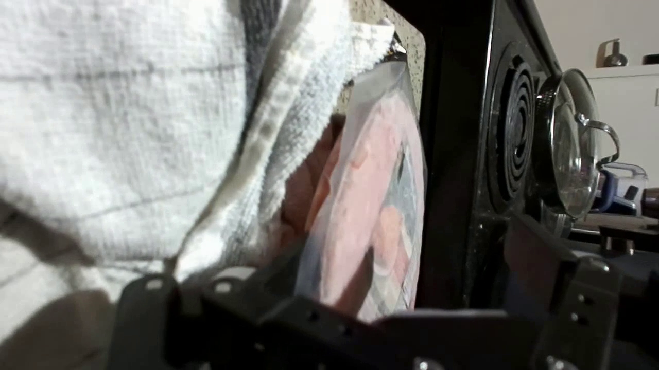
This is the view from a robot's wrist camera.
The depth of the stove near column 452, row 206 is 32.2 centimeters.
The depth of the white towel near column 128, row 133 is 10.2 centimeters.
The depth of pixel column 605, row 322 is 8.4 centimeters.
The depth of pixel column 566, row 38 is 182.3 centimeters.
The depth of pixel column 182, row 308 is 9.9 centimeters.
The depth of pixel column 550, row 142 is 51.2 centimeters.
